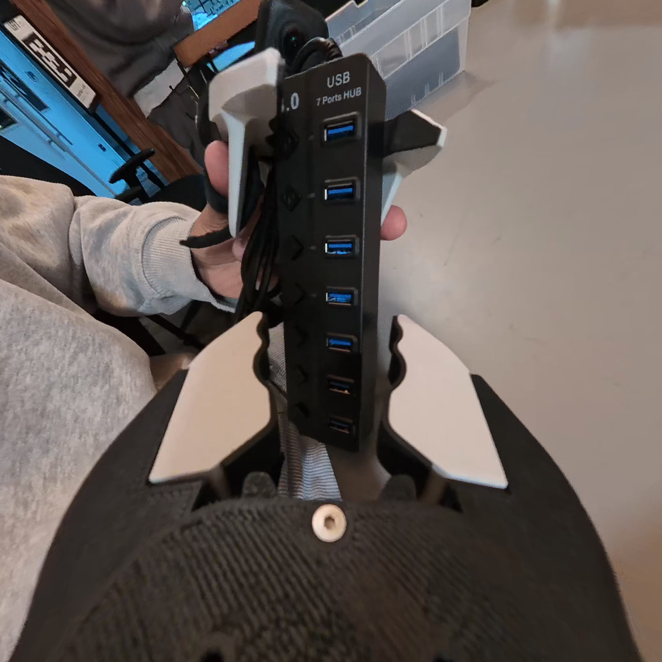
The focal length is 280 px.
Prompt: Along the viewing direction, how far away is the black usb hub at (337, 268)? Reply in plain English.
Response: The black usb hub at (337, 268) lies at roughly 4.8 in from the camera.

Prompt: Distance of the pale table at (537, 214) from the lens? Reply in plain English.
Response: From the lens, the pale table at (537, 214) is about 8.0 in away.

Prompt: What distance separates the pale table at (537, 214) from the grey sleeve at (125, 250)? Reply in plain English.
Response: The Euclidean distance from the pale table at (537, 214) to the grey sleeve at (125, 250) measures 13.9 in.

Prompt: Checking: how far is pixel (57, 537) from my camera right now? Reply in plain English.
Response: The camera is separated from pixel (57, 537) by 2.0 in.

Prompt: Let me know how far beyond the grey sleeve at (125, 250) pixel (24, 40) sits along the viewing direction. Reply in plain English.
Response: Relative to the camera, pixel (24, 40) is deeper than the grey sleeve at (125, 250) by 29.4 in.

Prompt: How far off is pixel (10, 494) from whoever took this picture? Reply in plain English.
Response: The distance between the lens and pixel (10, 494) is 5.6 in.

